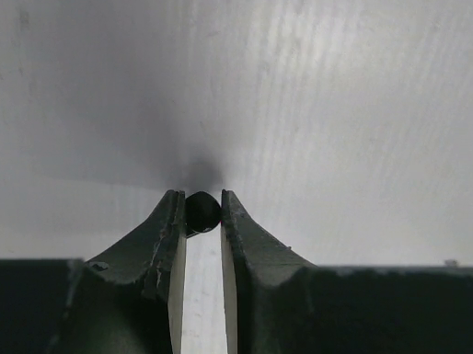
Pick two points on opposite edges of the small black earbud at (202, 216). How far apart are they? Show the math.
Physical span ≈ 1.7 cm
Edges: (201, 191), (204, 231)
Span in the image = √((204 − 201)² + (231 − 191)²) = 40 px
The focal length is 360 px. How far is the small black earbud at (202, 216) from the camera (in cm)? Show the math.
Depth = focal length × physical span / span in the image = 360 × 1.7 / 40 = 15.3 cm
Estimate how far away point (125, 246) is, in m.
0.085
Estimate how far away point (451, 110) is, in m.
0.144
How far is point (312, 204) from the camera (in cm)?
16.3
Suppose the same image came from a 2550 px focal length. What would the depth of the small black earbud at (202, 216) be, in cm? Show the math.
Depth = focal length × physical span / span in the image = 2550 × 1.7 / 40 = 108.4 cm
